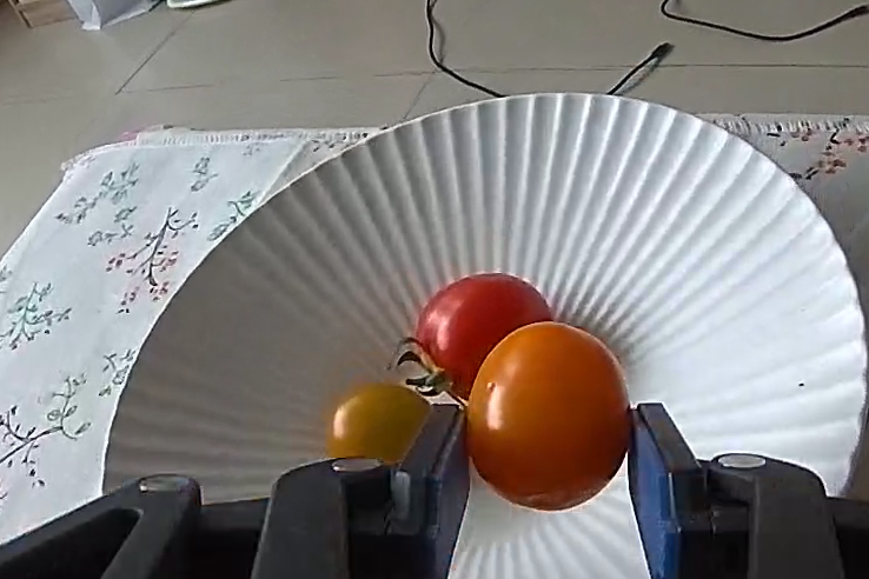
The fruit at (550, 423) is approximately 2.6 centimeters in width.
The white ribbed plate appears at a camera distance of 24.6 centimeters.
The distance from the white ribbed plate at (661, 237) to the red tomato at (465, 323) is 6.0 centimeters.
